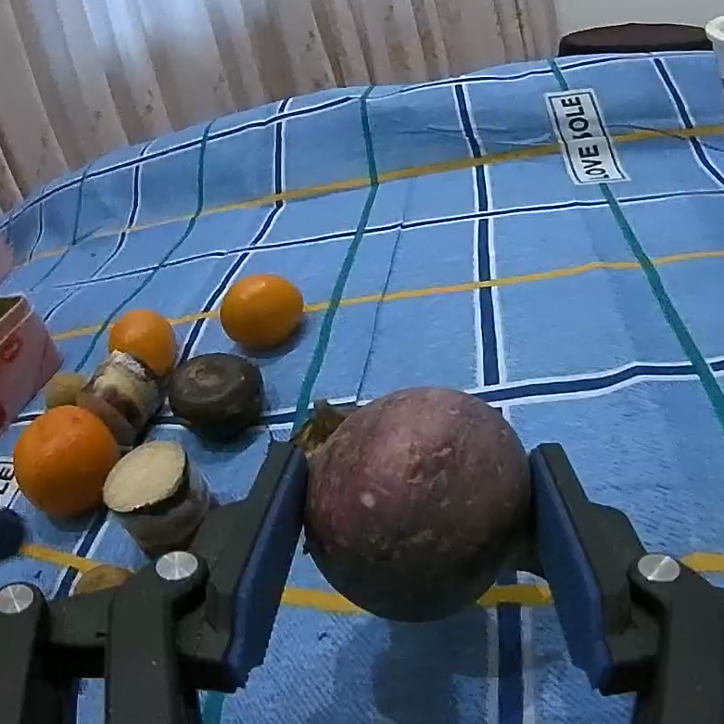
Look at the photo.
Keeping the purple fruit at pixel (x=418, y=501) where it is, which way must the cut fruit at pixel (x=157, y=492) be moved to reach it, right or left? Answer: Right
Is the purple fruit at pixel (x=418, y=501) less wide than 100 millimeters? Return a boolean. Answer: True
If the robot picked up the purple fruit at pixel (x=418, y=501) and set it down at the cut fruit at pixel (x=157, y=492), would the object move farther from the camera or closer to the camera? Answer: Farther
